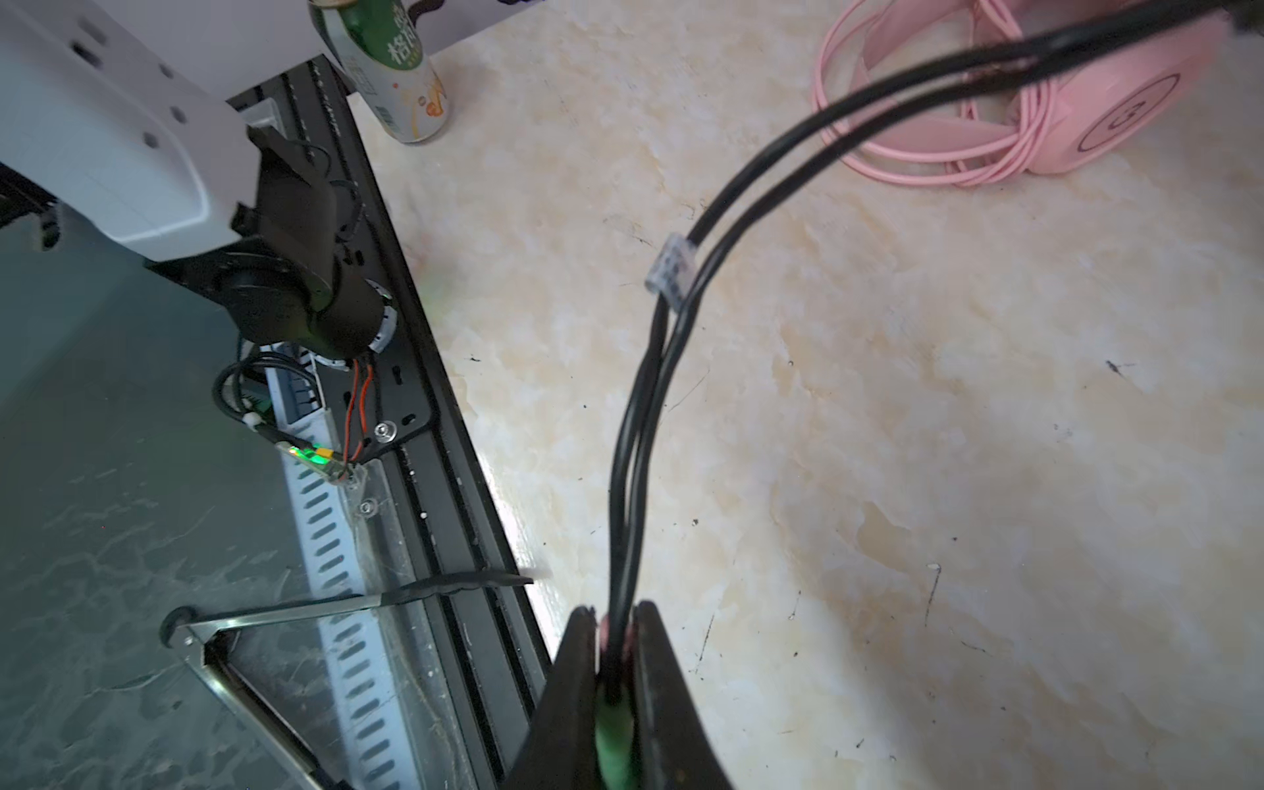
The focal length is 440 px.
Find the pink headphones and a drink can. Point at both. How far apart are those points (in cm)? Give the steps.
Pink headphones: at (1073, 116), depth ≈ 28.0 cm
Drink can: at (366, 31), depth ≈ 32.4 cm
Gap in the image plane ≈ 48.0 cm
Depth gap = 32.4 - 28.0 = 4.4 cm
Straight-line distance = √(gap in the image plane² + depth gap²) = √(48.0² + 4.4²) = 48.2 cm
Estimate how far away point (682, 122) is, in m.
0.39
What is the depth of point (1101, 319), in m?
0.30
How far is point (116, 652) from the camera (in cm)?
30.0
